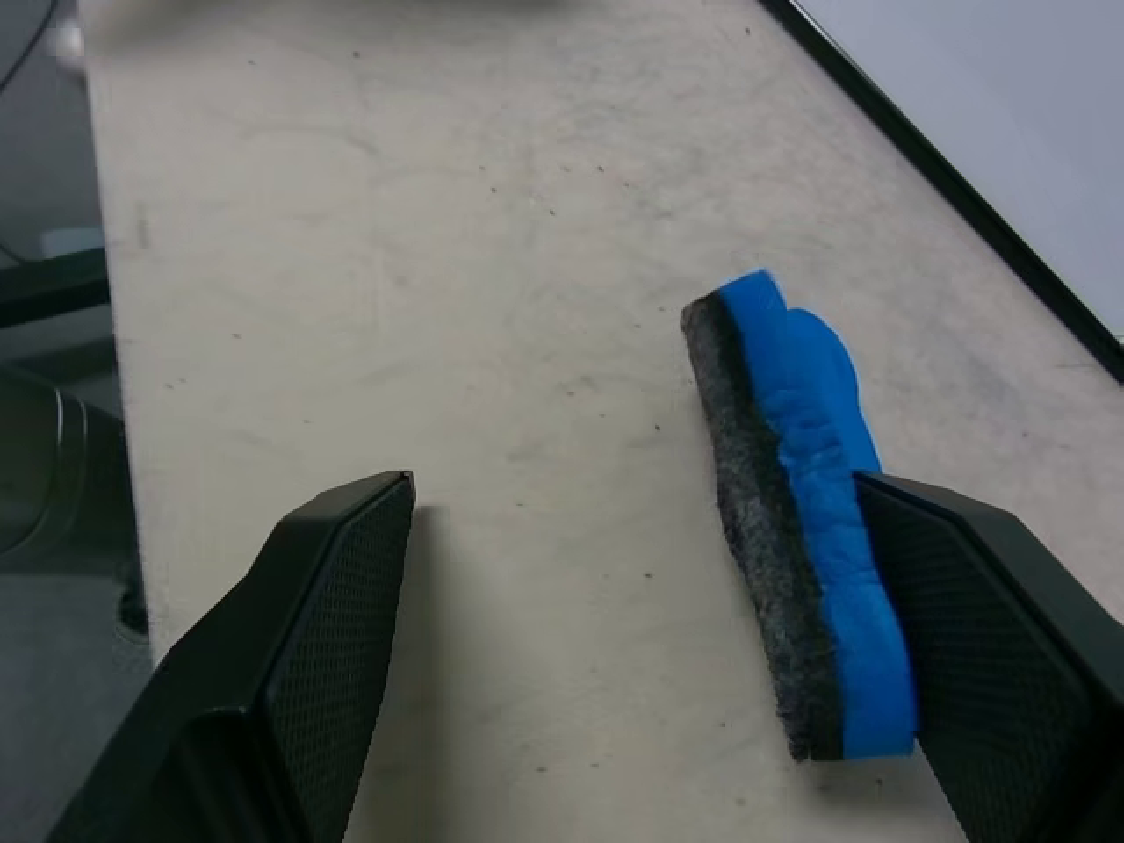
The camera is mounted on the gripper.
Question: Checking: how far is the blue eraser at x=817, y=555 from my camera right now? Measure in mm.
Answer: The distance from the camera to the blue eraser at x=817, y=555 is 92 millimetres.

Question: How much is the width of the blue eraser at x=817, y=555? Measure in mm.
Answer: Side to side, the width of the blue eraser at x=817, y=555 is about 20 millimetres.

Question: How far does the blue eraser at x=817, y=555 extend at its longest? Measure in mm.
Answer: The span of the blue eraser at x=817, y=555 along its longest direction is 72 millimetres.

